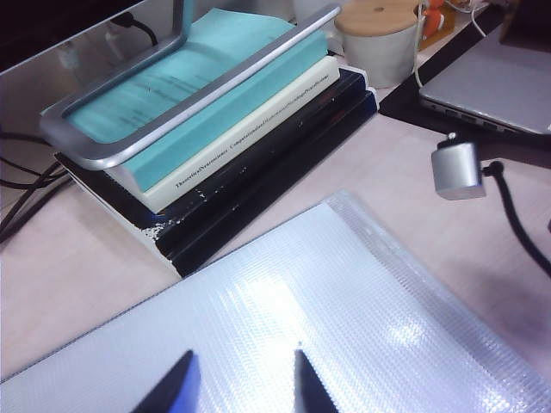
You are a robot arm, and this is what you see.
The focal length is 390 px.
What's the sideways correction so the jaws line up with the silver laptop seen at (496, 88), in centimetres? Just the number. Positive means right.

22.6

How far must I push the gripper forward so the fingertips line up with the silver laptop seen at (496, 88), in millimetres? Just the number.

351

